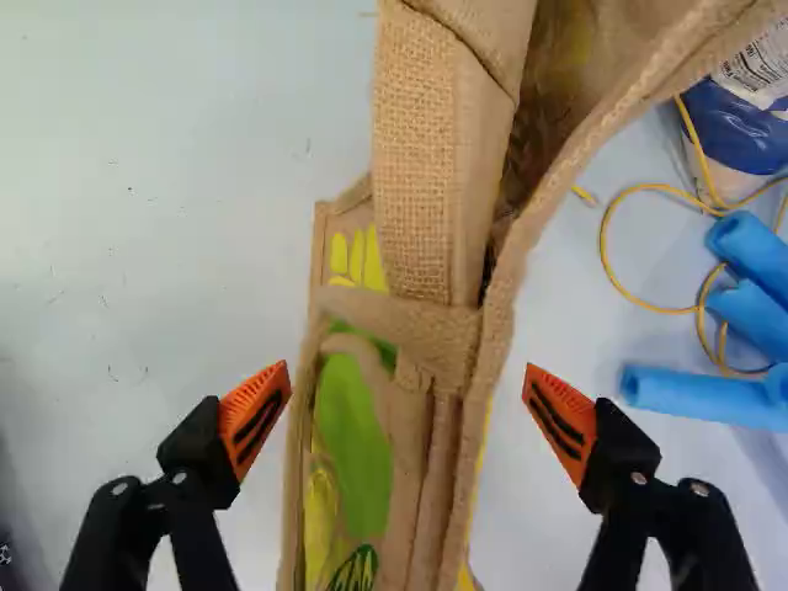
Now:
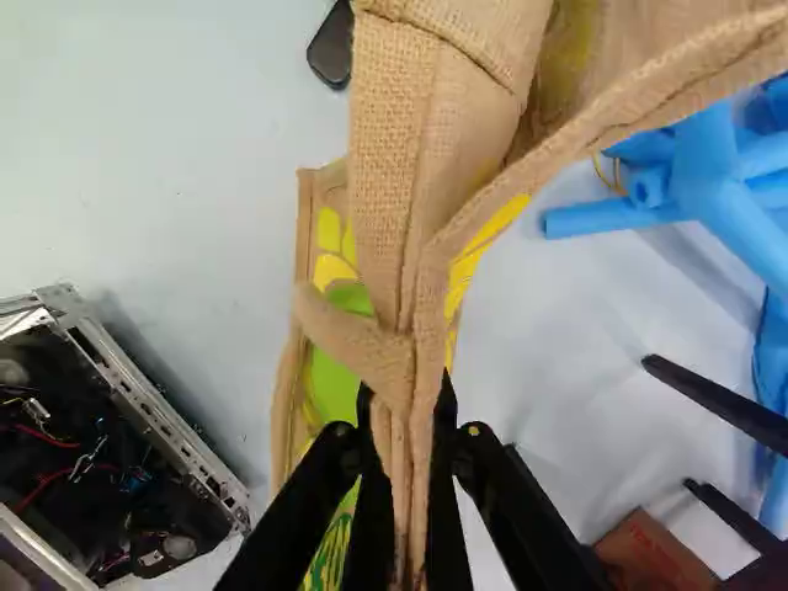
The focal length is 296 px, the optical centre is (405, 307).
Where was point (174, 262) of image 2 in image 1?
[76, 280]
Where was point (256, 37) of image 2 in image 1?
[324, 36]
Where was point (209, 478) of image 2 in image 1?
out of view
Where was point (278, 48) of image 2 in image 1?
[348, 59]
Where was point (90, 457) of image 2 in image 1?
out of view
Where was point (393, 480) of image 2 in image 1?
moved
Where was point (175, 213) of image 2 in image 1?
[111, 212]
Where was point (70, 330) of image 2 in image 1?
out of view
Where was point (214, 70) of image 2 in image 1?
[252, 53]
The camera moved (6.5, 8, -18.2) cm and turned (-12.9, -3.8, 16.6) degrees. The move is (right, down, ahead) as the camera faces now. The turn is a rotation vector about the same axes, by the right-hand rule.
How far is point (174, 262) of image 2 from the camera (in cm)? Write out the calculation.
In image 1: (76, 280)
Lens distortion: too large to triangulate
Depth: about 52.0 cm
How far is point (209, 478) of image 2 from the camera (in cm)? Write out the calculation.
In image 1: out of view, so can't triangulate
Depth: about 53.5 cm
